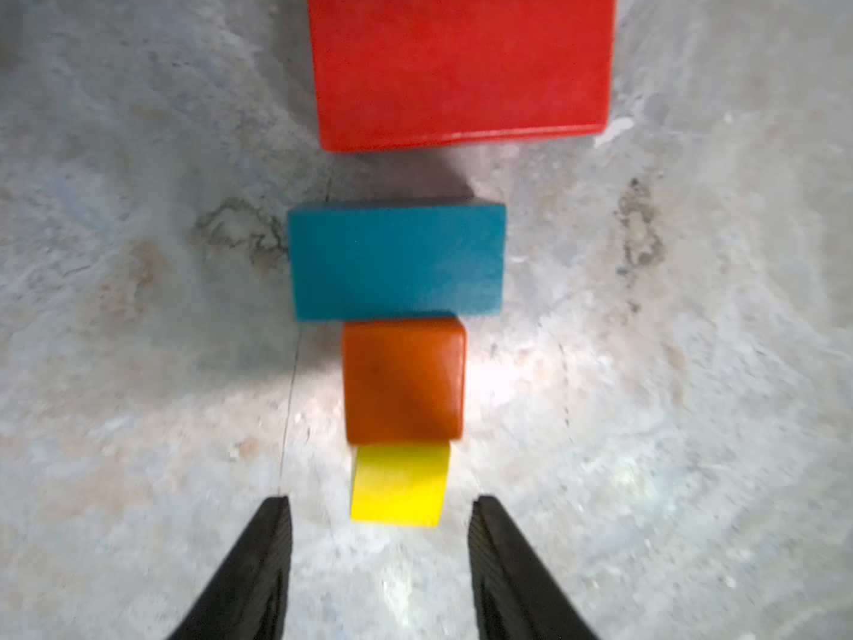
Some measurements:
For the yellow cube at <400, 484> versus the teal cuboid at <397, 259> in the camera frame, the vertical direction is down.
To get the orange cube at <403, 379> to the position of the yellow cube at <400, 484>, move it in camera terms 0.0 centimetres to the left, 2.8 centimetres down and 0.9 centimetres forward.
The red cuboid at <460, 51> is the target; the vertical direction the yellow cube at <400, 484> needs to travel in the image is up.
